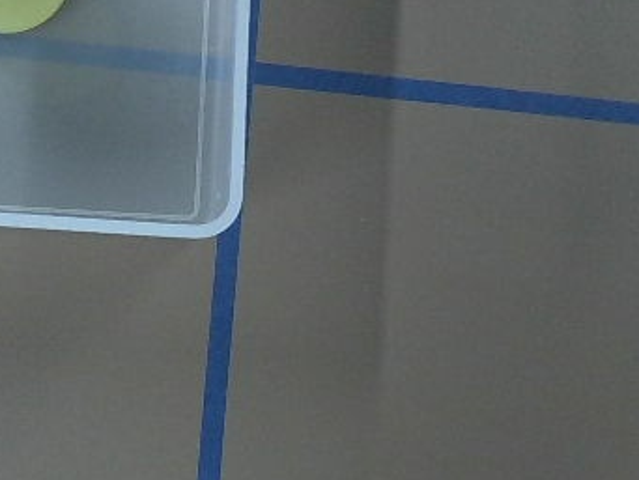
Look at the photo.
Is the spot at pixel (311, 316) less than 10 in out from the lens? (yes/no)
Answer: no
Compute the depth of the spot at pixel (441, 94) in camera coordinates. In inches, please.
Answer: 15.9
Depth reading at the spot at pixel (281, 53)? In inches, please.
Answer: 15.6
